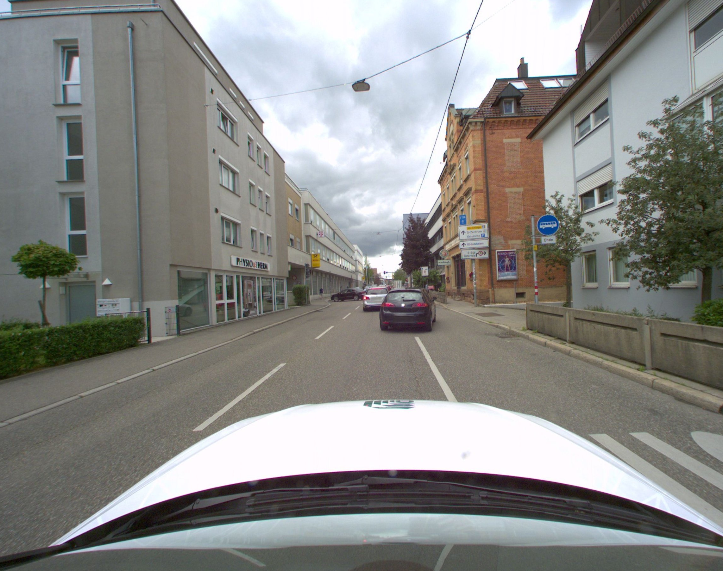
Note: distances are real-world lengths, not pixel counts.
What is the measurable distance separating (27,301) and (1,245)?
2.20 meters

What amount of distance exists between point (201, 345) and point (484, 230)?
15.6m

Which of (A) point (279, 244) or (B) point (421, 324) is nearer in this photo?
(B) point (421, 324)

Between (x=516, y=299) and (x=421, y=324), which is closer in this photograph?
(x=421, y=324)

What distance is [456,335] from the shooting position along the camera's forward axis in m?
8.98

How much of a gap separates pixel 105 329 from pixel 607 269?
15.5 metres

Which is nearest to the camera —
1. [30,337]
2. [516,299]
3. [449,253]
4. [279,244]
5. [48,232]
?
[30,337]

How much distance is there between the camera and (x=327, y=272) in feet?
167

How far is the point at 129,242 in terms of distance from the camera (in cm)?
1177

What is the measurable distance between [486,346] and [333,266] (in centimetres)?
4788

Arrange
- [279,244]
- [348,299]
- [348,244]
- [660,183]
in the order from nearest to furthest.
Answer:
[660,183] < [279,244] < [348,299] < [348,244]

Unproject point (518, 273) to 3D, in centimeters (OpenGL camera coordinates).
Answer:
(986, 72, -1848)

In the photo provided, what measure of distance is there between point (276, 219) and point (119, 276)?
39.7 feet

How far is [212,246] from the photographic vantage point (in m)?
14.4

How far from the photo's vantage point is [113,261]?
468 inches

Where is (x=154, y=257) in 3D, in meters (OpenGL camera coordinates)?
(-7.44, 1.00, -11.74)

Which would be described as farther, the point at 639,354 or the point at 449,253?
the point at 449,253

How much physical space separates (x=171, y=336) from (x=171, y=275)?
220 centimetres

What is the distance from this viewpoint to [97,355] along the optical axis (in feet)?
27.6

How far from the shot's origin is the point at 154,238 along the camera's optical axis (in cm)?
1170

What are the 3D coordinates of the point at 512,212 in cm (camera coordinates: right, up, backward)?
(953, 452, -1861)

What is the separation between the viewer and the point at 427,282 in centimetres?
3429

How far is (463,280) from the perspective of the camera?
23.5 meters
